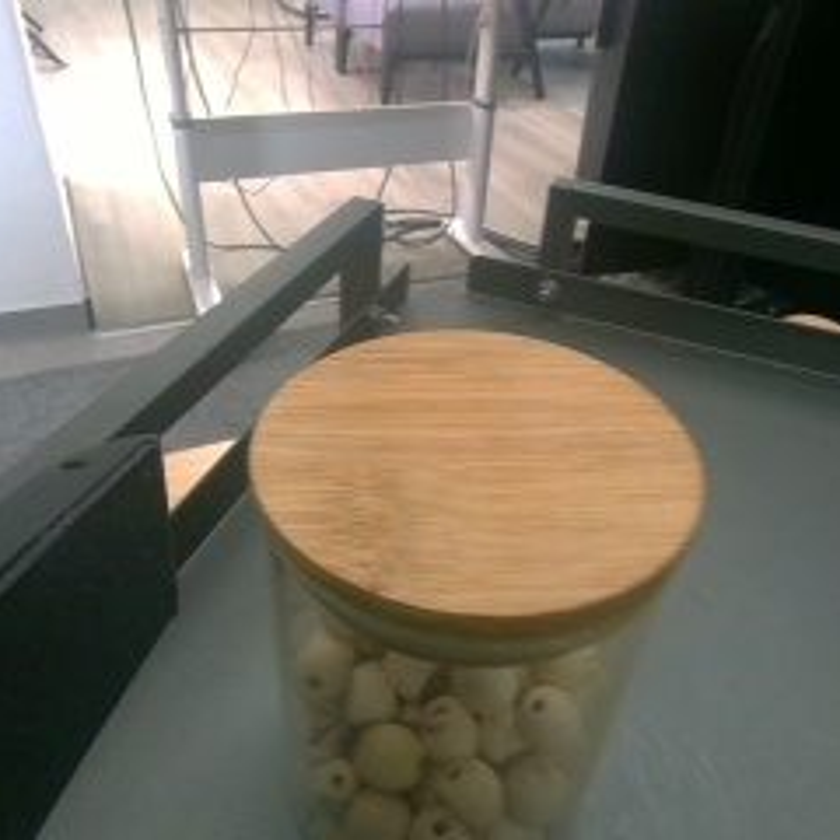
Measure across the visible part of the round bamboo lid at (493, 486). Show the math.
Physical span ~ 5.7 cm
Endpoints: (253, 462), (702, 507)
Span in pixels = sqrt((702 - 253)**2 + (507 - 462)**2) = 451 px
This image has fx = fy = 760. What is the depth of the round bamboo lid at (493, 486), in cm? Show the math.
Distance = focal length * physical span / span in pixels = 760 * 5.7 / 451 = 9.6 cm
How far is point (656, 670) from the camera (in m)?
0.170
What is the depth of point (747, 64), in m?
1.153
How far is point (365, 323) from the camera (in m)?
0.268
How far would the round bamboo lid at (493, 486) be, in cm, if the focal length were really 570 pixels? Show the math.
Distance = focal length * physical span / span in pixels = 570 * 5.7 / 451 = 7.2 cm
